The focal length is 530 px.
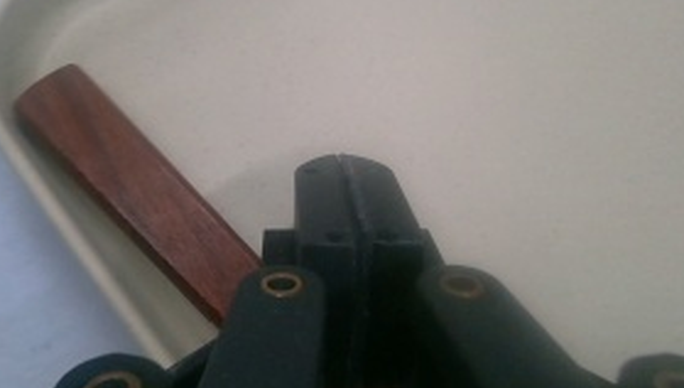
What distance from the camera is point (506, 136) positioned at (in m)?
0.134

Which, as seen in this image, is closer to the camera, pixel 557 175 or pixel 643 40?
pixel 557 175

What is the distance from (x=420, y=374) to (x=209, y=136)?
70 millimetres

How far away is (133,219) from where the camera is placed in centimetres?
9.6

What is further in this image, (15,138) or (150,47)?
(150,47)

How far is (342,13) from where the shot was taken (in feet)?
0.446

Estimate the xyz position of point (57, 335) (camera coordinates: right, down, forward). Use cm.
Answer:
(-5.5, 2.7, 9.7)

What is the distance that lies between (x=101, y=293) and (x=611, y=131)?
12.7 centimetres

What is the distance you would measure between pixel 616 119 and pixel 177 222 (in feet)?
0.371

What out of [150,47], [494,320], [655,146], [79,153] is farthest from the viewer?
[655,146]

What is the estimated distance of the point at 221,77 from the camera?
4.82 inches

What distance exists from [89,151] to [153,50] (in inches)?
1.36

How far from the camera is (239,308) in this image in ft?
0.220

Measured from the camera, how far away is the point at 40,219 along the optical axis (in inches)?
4.09

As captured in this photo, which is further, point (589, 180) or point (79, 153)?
point (589, 180)

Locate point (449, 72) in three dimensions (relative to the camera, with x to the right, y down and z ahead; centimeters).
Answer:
(2.7, -3.1, 13.7)

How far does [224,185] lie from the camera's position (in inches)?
4.48

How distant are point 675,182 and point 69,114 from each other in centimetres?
14.1

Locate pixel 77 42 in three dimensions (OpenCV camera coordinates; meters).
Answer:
(-0.061, -0.035, 0.116)

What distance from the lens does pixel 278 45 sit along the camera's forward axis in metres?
0.129

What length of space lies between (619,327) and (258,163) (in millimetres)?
87

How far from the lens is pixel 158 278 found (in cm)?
10.2

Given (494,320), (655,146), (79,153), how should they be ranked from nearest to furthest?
(494,320) < (79,153) < (655,146)
